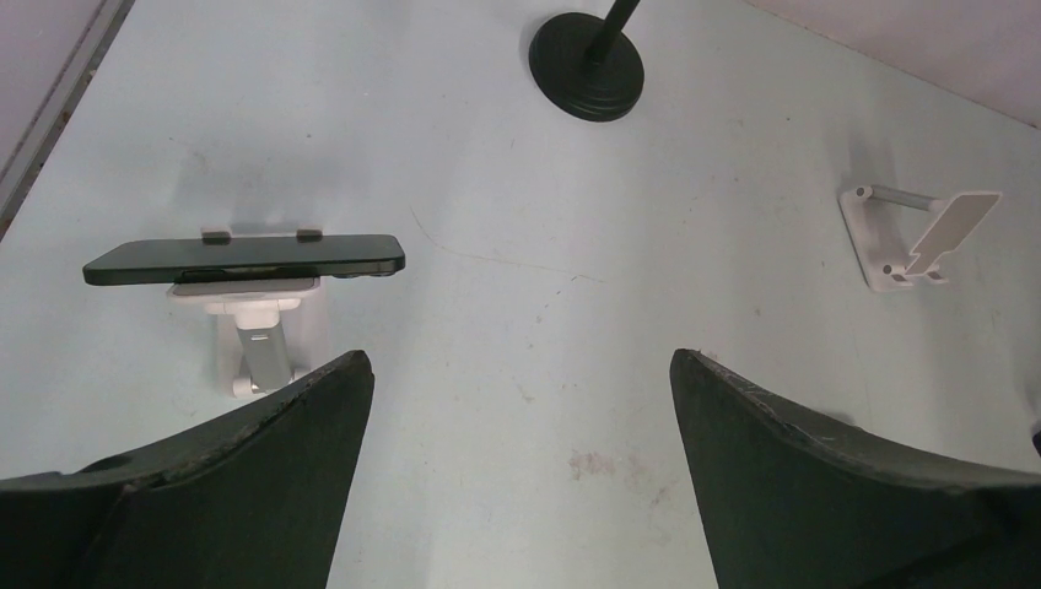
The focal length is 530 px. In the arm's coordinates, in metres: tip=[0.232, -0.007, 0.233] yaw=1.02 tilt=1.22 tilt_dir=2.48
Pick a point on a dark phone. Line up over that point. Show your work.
Dark phone: pixel (345, 257)
Spot straight below the gripper: (423, 425)
Gap right in the image ≈ -0.056 m
Gap up in the image ≈ 0.076 m
Image right, in the arm's axes = (cos(yaw), sin(yaw)) = (cos(1.02), sin(1.02)) = (0.523, 0.852)
Image up, in the arm's axes = (-sin(yaw), cos(yaw)) = (-0.852, 0.523)
Move = gap right × image right + gap up × image up = -0.056 × (0.523, 0.852) + 0.076 × (-0.852, 0.523) = (-0.094, -0.008) m
New position = tip + move = (0.232, -0.007) + (-0.094, -0.008) = (0.138, -0.015) m
Length of the move = √((-0.094)² + (-0.008)²) = 0.094 m
Lined up to begin with (within 0.02 m)? 0.094 ≥ 0.02, so no
